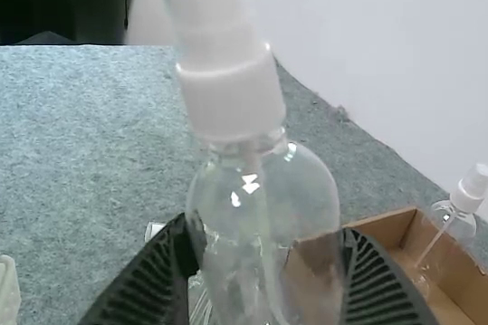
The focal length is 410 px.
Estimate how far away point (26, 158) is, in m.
0.400
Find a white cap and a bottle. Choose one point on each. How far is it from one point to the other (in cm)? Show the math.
White cap: at (467, 196), depth ≈ 32.2 cm
Bottle: at (451, 218), depth ≈ 34.2 cm
Difference across the image ≈ 2.1 cm
Depth difference = 34.2 - 32.2 = 2.0 cm
Straight-line distance = sqrt(difference across the image^2 + depth difference^2) = sqrt(2.1^2 + 2.0^2) = 2.9 cm
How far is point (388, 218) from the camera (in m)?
0.389
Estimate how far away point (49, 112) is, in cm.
47.2
